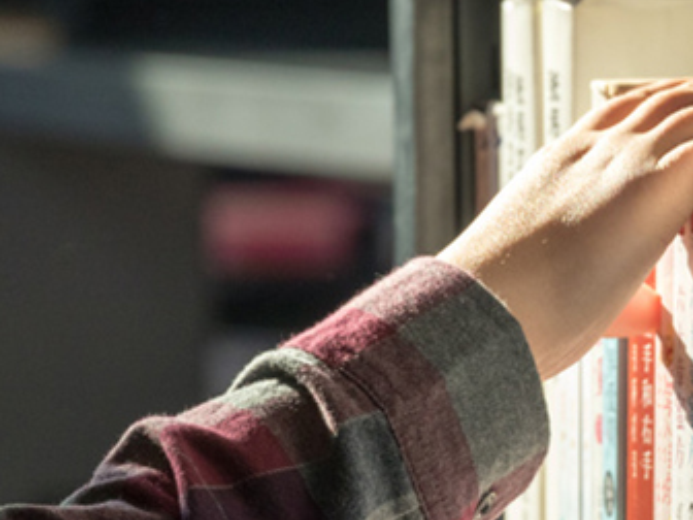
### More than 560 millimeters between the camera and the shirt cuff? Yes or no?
yes

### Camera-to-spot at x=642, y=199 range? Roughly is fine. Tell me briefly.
It's about 826 millimeters away.

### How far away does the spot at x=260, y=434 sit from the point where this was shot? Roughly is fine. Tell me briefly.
Somewhere near 765 millimeters.

